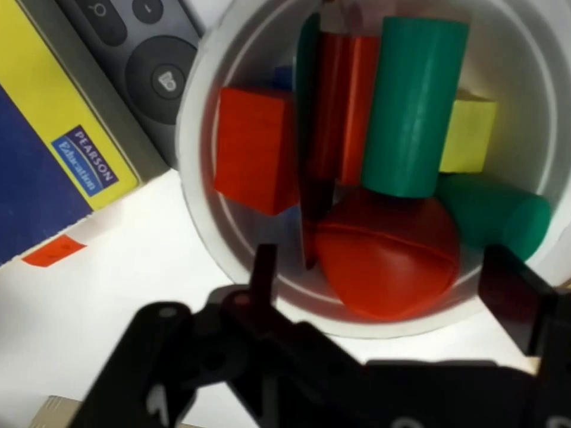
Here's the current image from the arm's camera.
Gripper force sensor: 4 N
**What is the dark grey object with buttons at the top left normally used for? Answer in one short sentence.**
It looks like a remote control, which is used to operate a device such as a TV from a distance.

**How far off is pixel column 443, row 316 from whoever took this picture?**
18.4 cm.

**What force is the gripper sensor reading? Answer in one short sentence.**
The gripper force sensor reads 4 N.

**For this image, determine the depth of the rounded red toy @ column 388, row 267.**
16.3 cm.

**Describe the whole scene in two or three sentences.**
A round white container on a white surface holds red, green and yellow blocks of different shapes. To its left are a dark grey remote control and a yellow and blue item with a Pearson Education label. Black gripper fingers show at the bottom of the view.

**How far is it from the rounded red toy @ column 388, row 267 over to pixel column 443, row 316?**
4.3 cm.

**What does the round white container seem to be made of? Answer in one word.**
Plastic

